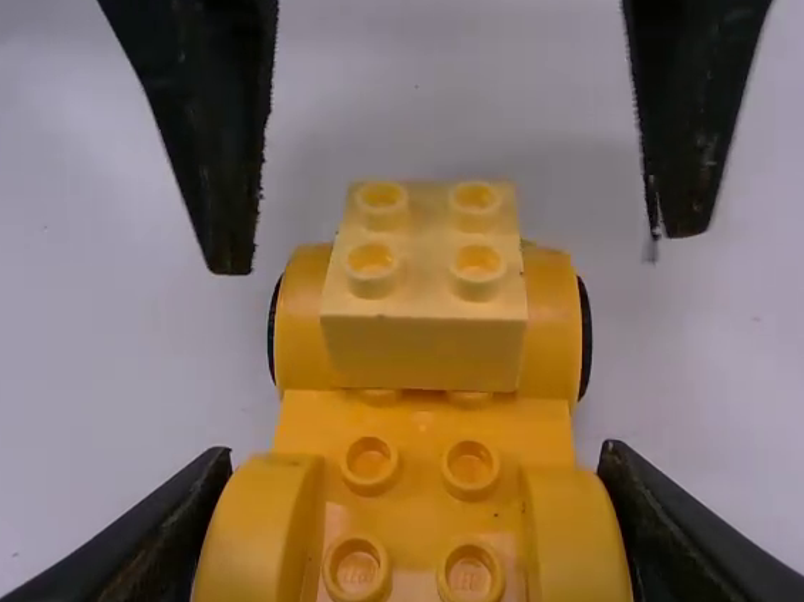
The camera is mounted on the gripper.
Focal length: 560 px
Gripper-to-pale yellow block at pixel (427, 329) alignment offset, please. (Unit: millimeters) Answer in a sentence.
=> The planar move that aligns the end effector with the pale yellow block at pixel (427, 329) is 2 mm right and 27 mm up.
What distance is the pale yellow block at pixel (427, 329) from the camera at, in millimeters? Answer in a sentence.
=> The depth of the pale yellow block at pixel (427, 329) is 86 mm.
